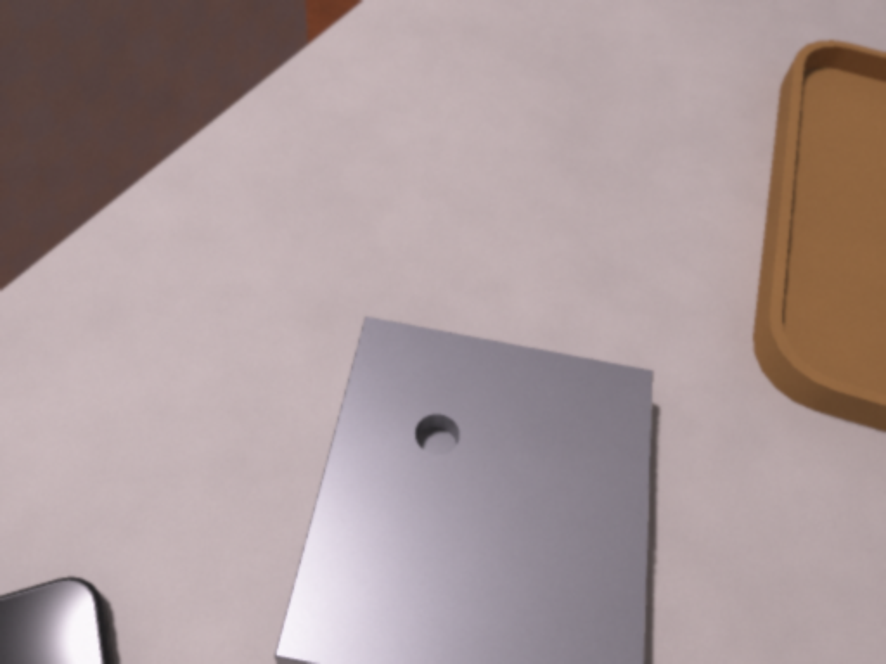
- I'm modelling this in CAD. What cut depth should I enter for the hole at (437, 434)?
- 0.9 cm
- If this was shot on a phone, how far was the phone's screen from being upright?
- 57 degrees
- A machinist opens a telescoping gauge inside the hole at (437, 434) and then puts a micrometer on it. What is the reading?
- 1.4 cm
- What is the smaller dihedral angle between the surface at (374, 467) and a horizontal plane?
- 0 degrees
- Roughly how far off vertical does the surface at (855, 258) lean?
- 90 degrees
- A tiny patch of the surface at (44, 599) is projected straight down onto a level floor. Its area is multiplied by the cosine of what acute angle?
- 0 degrees
